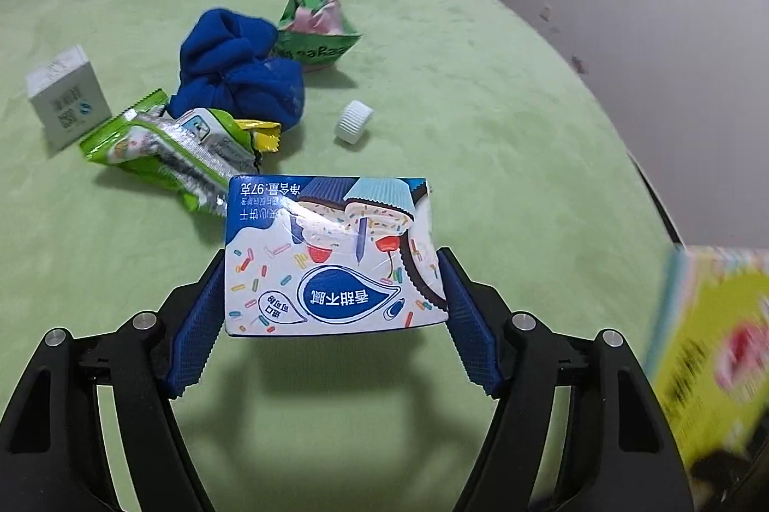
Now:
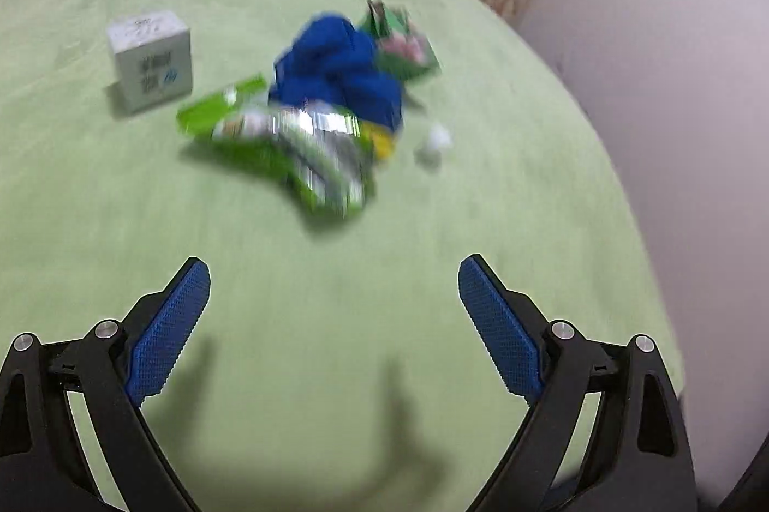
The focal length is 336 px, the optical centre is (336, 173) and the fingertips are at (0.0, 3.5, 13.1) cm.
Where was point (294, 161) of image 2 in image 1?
[177, 170]
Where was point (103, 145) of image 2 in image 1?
[35, 185]
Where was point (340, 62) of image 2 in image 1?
[216, 58]
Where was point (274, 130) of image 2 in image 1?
[154, 142]
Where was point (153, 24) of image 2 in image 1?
[62, 63]
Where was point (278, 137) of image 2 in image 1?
[159, 149]
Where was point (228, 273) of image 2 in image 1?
[125, 291]
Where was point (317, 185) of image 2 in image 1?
[201, 191]
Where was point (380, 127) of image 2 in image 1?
[271, 116]
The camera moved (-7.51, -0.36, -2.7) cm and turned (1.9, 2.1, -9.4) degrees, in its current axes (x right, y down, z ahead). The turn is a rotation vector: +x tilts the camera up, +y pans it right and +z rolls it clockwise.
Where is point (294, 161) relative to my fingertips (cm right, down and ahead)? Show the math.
Same point in image 1: (177, 170)
Lens distortion: too large to triangulate
Estimated depth ~ 20.6 cm
Right of the camera = (x - centre x) * depth / focal length = (294 - 336) * 20.6 / 336 = -2.6 cm
Down from the camera = (y - centre y) * depth / focal length = (161 - 173) * 20.6 / 336 = -0.7 cm
Offset = (right, down, depth) - fingertips = (-2.6, -0.7, 20.6) - (0.0, 3.5, 13.1) = (-2.6, -4.2, 7.5) cm
Between the fingers? no
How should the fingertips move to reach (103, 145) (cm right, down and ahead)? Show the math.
Same point in image 1: (35, 185)
Lens distortion: too large to triangulate
Estimated depth ~ 21.0 cm
Right of the camera ~ -17.7 cm
Down from the camera ~ -2.1 cm
Offset = (right, down, depth) - fingertips = (-17.7, -2.1, 21.0) - (0.0, 3.5, 13.1) = (-17.7, -5.6, 7.9) cm
Between the fingers? no
